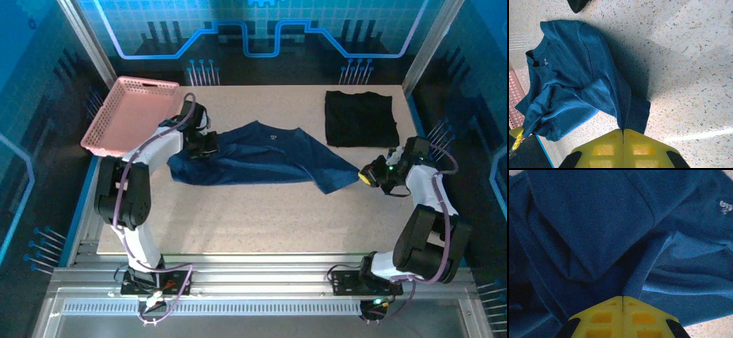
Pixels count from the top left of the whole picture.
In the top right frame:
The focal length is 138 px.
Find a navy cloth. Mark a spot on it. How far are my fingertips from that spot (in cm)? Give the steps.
Where the fingertips would meet: pixel (623, 136), depth ≈ 9.3 cm
Navy cloth: pixel (568, 80), depth ≈ 28.4 cm
Ahead = object depth - fingertip depth = 28.4 - 9.3 = 19.1 cm
Right of the fingertips ≈ -11.1 cm
Down from the fingertips ≈ -4.4 cm
Total distance = sqrt(ahead^2 + right^2 + down^2) = sqrt(19.1^2 + (-11.1)^2 + (-4.4)^2) = 22.5 cm
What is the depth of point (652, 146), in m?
0.07
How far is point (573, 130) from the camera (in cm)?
39.4
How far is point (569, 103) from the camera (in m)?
0.31
